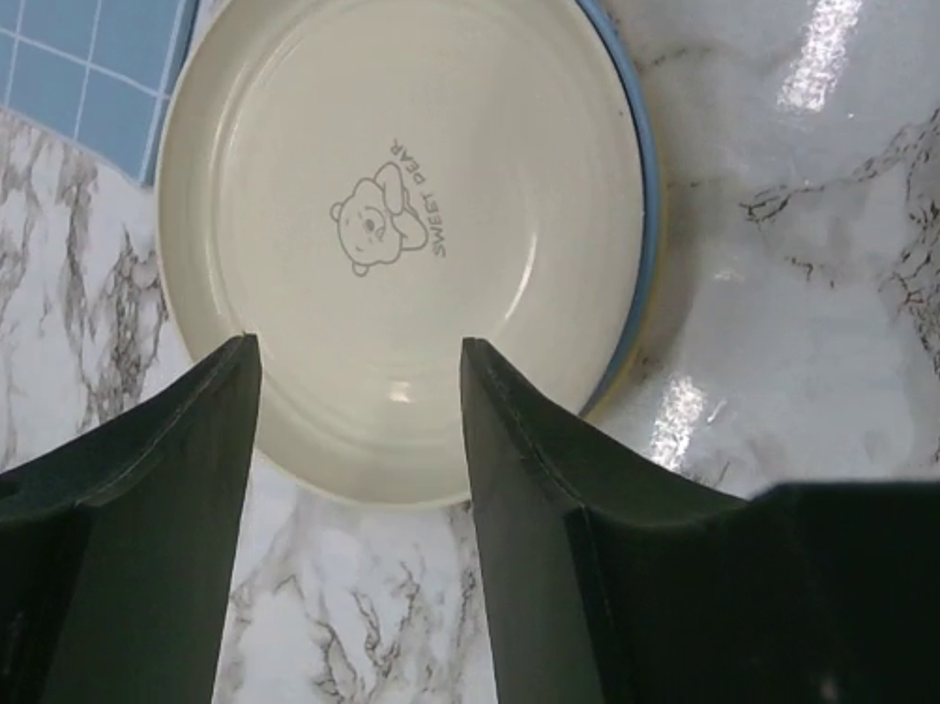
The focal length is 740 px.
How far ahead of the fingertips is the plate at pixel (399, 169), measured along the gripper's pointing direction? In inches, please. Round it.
Roughly 5 inches
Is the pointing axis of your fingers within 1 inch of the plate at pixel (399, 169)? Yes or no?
No
